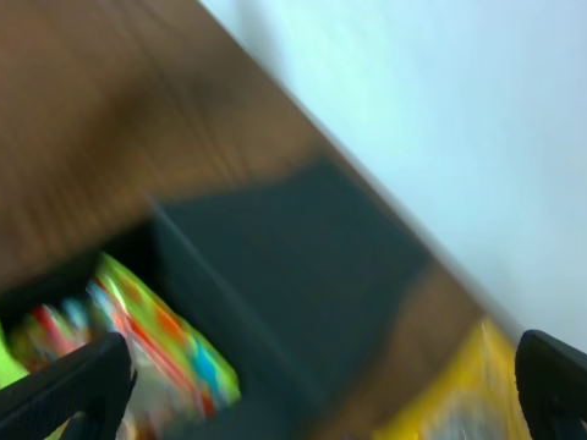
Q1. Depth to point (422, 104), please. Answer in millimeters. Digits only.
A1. 427

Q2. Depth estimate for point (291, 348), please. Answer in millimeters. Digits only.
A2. 277

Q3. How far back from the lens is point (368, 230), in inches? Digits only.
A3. 17.6

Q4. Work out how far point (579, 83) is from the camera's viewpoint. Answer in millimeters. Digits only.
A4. 310

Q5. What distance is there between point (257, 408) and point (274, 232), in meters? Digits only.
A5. 0.149

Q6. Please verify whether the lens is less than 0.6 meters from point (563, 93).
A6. yes

